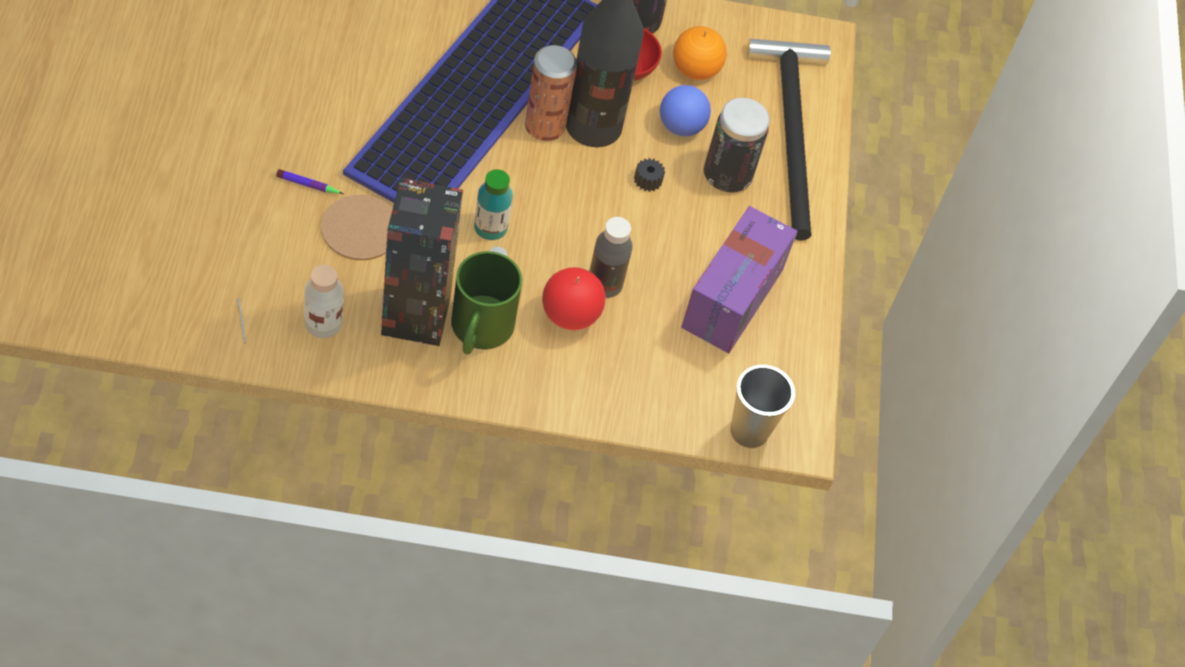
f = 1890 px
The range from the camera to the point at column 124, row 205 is 2.31 metres.
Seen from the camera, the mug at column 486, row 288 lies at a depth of 2.28 metres.
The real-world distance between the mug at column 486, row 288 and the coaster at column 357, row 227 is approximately 0.18 metres.
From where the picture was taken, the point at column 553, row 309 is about 2.25 metres away.
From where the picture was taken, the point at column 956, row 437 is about 2.59 metres away.
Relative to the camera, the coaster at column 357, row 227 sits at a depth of 2.33 metres.
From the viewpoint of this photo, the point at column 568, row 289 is 2.24 metres away.
